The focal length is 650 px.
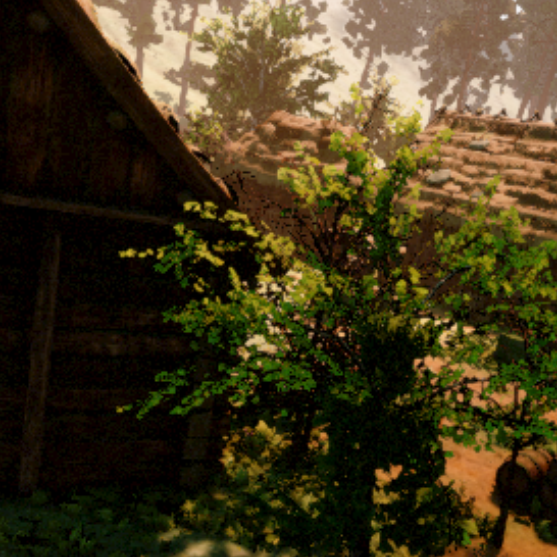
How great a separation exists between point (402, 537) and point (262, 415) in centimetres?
543

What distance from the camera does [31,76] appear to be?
26.4ft

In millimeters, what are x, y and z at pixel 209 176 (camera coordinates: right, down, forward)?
(-780, -1242, 8280)

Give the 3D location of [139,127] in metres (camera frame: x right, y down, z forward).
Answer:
(-1.52, -1.73, 7.93)

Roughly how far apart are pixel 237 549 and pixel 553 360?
4589mm

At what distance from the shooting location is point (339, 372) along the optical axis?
6704mm

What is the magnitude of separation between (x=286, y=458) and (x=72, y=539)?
3.78m

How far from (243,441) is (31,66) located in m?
6.19

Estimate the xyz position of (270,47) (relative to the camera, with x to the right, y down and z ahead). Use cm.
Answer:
(-20, -1508, 4387)

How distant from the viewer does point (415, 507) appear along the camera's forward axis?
640cm

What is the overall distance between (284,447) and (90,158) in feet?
17.8

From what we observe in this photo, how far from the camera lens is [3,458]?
8639 millimetres

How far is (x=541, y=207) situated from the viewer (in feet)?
74.7

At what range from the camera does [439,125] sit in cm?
2970

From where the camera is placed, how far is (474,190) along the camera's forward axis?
25191 mm

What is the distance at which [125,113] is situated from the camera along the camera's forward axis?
7.88 meters

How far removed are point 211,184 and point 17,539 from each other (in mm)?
4589

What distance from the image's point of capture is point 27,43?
7.96m
